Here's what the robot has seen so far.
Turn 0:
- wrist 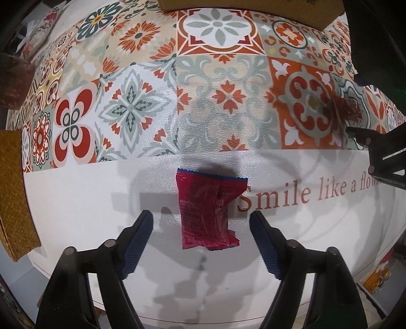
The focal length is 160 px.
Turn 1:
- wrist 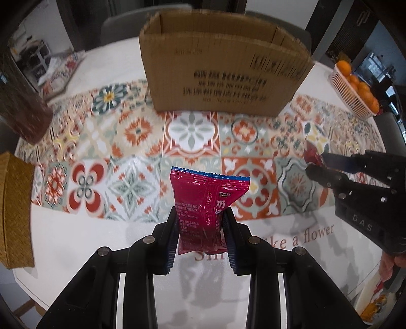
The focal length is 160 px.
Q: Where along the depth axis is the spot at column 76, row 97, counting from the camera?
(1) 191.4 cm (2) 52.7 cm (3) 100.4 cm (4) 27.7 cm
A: 4
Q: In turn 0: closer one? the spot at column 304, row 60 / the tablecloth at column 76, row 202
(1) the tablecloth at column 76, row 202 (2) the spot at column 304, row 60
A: 2
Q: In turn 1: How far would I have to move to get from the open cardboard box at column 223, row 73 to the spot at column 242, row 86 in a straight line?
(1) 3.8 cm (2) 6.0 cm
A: 1
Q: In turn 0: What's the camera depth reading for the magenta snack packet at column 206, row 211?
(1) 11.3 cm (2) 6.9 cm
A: 1
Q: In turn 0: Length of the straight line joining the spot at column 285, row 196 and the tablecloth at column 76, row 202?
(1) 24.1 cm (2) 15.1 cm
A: 1
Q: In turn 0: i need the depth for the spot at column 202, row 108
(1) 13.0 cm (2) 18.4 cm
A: 1
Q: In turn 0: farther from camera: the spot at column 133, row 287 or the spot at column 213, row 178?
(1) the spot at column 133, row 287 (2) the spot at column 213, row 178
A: 1
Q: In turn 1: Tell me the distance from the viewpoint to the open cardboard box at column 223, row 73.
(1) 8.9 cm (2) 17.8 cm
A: 2
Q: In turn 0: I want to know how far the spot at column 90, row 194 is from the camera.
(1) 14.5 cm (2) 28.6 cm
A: 1
